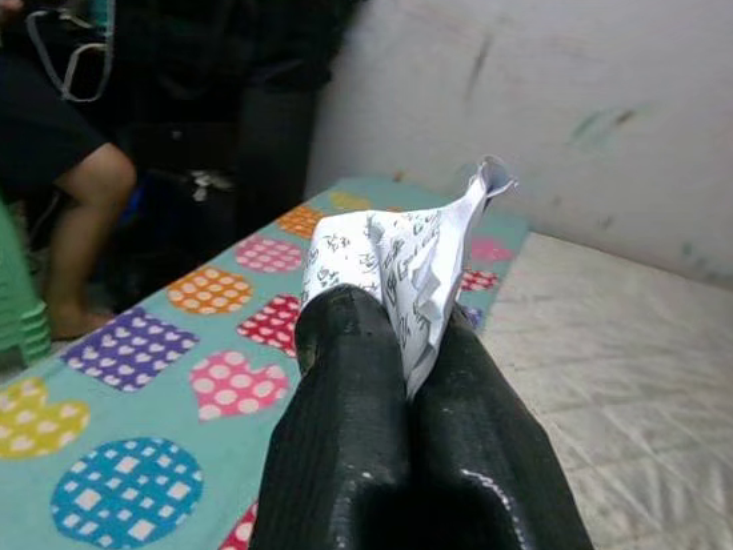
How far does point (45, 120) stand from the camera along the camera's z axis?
0.99 m

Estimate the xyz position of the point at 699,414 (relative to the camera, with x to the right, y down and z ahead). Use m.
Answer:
(0.485, 0.205, 0.811)

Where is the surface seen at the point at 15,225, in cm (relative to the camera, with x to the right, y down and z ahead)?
(-68.1, -9.6, 102.6)

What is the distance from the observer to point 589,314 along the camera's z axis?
103.7cm

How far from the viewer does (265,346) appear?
752 mm

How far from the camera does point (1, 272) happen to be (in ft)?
3.35

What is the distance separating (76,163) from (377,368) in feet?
3.75

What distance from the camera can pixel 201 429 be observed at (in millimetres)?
597

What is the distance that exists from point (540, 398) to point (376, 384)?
30.18 inches

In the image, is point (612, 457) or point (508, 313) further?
point (508, 313)

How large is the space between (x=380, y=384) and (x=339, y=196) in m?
1.26

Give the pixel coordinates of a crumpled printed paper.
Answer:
(411, 257)

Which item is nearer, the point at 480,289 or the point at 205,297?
the point at 205,297

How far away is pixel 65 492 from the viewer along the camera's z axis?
49.4cm

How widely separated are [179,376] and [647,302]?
934mm

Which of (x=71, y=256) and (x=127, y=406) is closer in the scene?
(x=127, y=406)

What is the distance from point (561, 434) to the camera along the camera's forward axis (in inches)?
27.95

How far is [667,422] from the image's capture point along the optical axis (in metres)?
0.78
